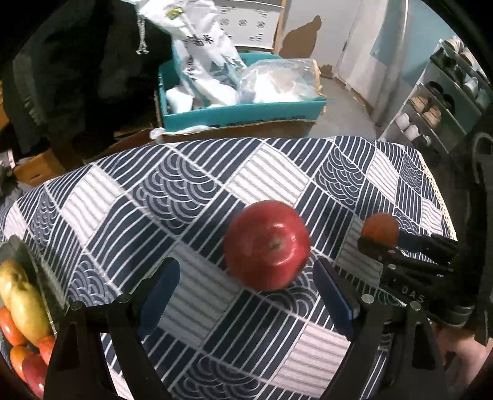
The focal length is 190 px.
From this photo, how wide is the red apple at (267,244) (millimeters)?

65 millimeters

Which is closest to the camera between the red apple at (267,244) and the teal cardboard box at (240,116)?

the red apple

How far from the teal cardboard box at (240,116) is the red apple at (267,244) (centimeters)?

27.1 centimeters

